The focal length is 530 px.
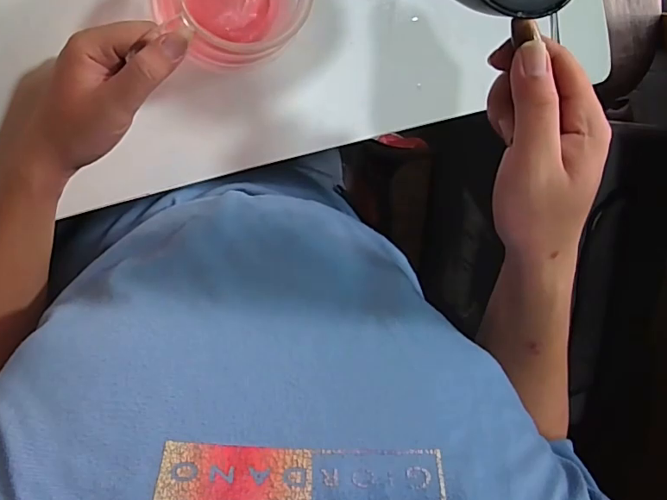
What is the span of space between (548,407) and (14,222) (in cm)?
37.2

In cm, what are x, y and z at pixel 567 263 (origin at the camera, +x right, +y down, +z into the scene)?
(13.5, 0.9, 28.0)

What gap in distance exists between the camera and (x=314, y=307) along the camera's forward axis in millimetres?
270

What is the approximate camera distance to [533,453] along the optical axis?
0.22 metres

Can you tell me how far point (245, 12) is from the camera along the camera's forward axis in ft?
1.14

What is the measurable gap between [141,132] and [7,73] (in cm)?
10.9

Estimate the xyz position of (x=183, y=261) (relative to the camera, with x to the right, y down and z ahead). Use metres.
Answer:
(-0.084, 0.007, 0.291)

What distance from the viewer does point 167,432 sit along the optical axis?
182 mm

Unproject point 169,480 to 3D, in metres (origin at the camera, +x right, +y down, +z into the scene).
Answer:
(-0.052, 0.081, 0.166)

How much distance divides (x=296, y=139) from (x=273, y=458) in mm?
264

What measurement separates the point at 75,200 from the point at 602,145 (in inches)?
14.18

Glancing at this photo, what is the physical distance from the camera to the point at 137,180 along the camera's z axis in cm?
37.5

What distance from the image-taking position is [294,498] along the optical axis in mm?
170

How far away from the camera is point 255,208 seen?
1.116 ft

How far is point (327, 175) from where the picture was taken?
63.4 cm

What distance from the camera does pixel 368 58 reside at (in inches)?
15.60
